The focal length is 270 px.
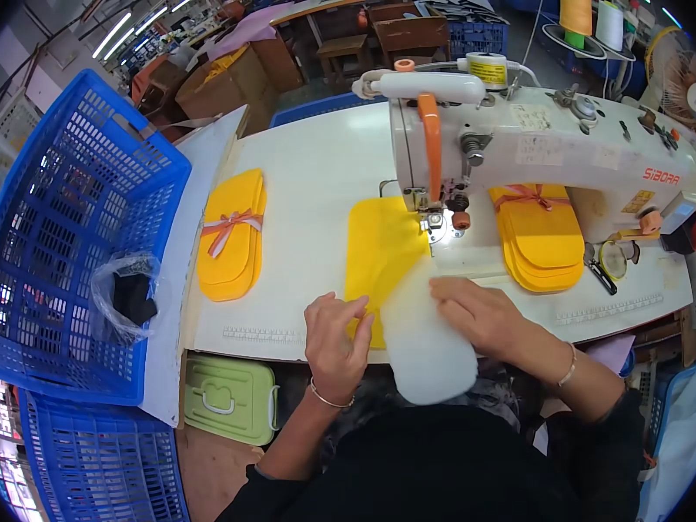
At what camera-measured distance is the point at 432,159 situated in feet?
0.586

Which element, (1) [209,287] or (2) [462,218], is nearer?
(2) [462,218]

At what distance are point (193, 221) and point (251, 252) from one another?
23.5 centimetres

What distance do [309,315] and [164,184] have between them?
703mm

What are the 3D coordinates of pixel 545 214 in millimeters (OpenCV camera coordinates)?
(278, -66, 298)

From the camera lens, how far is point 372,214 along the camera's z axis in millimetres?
410

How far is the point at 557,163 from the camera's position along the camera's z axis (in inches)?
6.95

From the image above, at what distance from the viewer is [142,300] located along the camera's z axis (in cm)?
48.4

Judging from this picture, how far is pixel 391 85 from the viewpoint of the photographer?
0.177 meters

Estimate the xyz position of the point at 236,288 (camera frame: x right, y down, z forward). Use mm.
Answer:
(-188, 46, 423)

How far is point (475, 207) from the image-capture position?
14.83 inches

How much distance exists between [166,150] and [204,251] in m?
0.390

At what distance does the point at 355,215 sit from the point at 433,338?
23.1 centimetres

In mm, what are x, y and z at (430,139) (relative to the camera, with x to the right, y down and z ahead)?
(57, -84, 165)

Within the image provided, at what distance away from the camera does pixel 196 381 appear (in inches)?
20.48

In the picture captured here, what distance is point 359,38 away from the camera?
1371 millimetres

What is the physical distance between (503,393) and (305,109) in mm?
1347

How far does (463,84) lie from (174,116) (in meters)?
2.096

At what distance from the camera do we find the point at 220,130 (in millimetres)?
677
